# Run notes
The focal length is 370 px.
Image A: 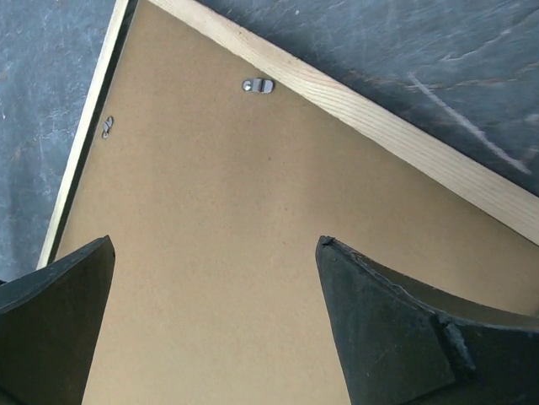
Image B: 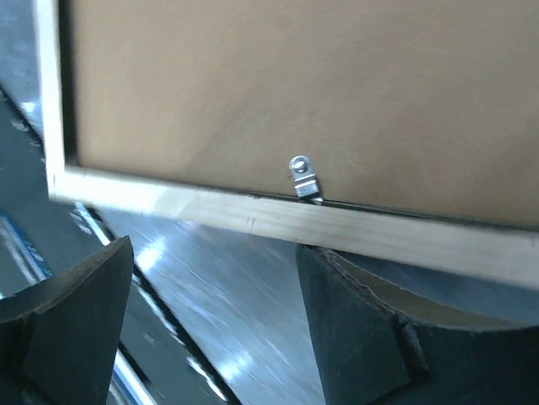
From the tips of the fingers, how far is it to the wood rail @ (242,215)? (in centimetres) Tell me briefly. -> The gap is 1.7 centimetres.
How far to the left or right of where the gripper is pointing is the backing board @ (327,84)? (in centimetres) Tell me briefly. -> Something like 4.2 centimetres to the right.
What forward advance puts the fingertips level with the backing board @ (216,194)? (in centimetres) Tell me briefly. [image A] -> Looks like 8.9 centimetres.
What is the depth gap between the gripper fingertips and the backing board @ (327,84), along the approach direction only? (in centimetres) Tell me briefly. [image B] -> Looks like 3.7 centimetres.
